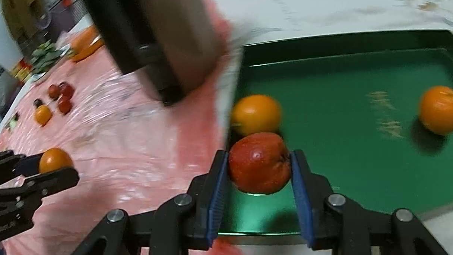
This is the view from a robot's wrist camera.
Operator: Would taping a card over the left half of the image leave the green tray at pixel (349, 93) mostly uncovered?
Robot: Yes.
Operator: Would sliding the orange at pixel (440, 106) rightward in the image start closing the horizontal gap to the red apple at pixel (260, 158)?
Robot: No.
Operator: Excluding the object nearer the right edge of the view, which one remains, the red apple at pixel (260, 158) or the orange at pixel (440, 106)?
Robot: The red apple.
